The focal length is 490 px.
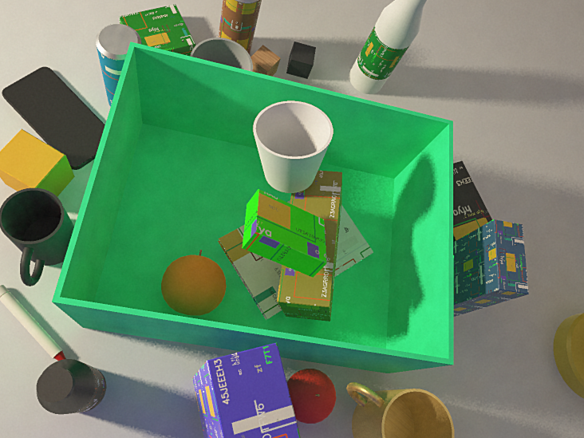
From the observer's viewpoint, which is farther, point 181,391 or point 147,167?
point 147,167

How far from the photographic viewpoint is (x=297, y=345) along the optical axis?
521 millimetres

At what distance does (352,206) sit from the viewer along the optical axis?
74.0 cm

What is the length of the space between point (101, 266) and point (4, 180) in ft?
0.54

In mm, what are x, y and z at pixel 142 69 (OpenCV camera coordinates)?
(-180, -180, 593)

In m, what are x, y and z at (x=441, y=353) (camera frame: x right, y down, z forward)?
(0.161, 0.145, 0.530)

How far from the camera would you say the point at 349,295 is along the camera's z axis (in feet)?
2.27

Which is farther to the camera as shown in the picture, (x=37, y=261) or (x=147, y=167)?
(x=147, y=167)

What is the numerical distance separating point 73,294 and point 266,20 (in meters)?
0.56

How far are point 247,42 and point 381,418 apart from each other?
1.818ft

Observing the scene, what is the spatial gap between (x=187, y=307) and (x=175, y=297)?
0.74 inches

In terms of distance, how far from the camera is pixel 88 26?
2.454ft

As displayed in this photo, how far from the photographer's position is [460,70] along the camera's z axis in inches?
34.96

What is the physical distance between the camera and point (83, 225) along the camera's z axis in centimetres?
48.5

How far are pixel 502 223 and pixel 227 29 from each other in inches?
18.24

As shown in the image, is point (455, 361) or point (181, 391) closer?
point (181, 391)

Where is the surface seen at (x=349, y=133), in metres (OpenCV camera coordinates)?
(0.079, -0.116, 0.670)

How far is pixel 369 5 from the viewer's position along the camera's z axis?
892 mm

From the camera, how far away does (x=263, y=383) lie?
0.36 m

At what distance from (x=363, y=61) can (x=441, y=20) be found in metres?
0.26

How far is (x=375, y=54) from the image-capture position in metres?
0.74
